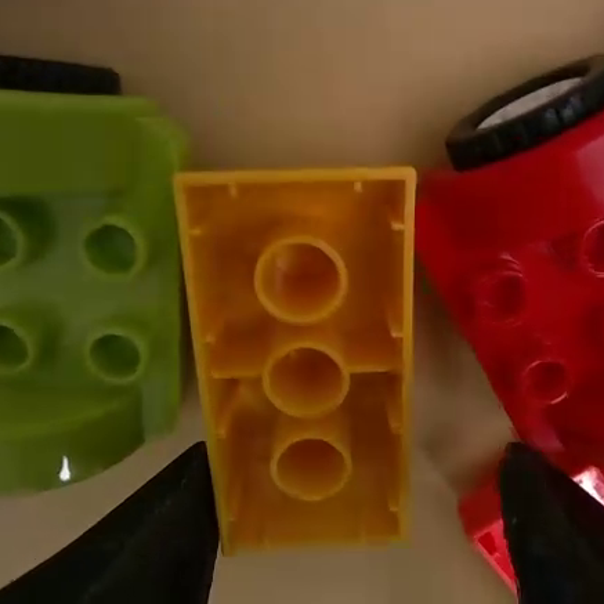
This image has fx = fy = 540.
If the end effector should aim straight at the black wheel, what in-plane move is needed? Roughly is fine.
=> 24 mm right / 60 mm up
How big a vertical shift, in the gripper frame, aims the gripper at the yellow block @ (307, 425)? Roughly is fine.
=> 12 mm up
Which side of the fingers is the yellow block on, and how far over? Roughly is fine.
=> 9 mm left
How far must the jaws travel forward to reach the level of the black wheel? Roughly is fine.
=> 6 mm
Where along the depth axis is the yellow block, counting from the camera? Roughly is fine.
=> 89 mm
